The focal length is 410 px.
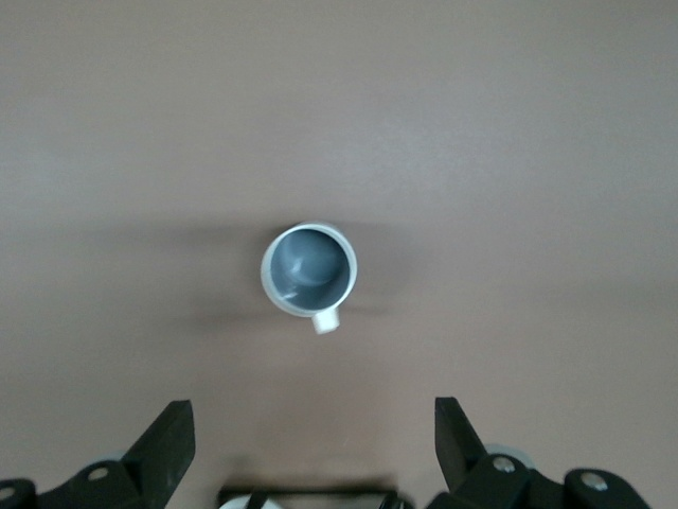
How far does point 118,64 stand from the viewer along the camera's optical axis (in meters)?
0.426

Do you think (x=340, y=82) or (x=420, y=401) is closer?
(x=340, y=82)

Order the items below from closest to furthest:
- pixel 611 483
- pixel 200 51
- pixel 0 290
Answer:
pixel 611 483
pixel 200 51
pixel 0 290

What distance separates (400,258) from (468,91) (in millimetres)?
193

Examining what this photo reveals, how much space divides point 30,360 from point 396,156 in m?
0.486

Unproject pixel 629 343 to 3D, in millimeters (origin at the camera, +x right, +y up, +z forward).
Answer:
(345, -104, 486)

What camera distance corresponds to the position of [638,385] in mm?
495

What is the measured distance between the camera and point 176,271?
0.464m

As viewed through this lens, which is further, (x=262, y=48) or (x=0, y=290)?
(x=0, y=290)

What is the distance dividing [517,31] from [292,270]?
0.348 metres

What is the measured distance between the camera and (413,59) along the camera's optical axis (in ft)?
1.409

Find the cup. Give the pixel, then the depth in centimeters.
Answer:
(309, 268), 45.8 centimeters

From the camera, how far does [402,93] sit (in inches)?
17.13

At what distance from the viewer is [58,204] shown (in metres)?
0.449

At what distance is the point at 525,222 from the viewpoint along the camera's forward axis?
46.0 centimetres

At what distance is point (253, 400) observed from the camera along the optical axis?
0.491 m

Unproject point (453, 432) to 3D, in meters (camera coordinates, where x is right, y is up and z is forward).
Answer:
(0.034, -0.053, 0.122)

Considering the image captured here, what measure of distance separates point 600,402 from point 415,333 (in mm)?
248
